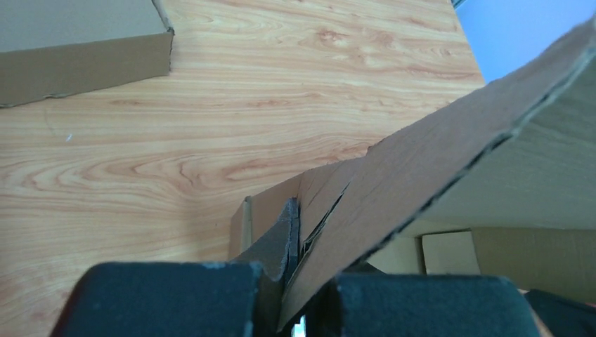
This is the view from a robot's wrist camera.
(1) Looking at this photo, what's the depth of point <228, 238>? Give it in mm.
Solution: About 292 millimetres.
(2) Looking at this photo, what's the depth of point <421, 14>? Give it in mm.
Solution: About 580 millimetres.
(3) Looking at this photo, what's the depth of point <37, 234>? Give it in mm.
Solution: About 230 millimetres.
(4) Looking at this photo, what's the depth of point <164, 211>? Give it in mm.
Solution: About 275 millimetres.
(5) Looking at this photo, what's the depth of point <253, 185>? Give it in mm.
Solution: About 320 millimetres.
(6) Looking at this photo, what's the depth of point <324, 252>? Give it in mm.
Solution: About 75 millimetres.
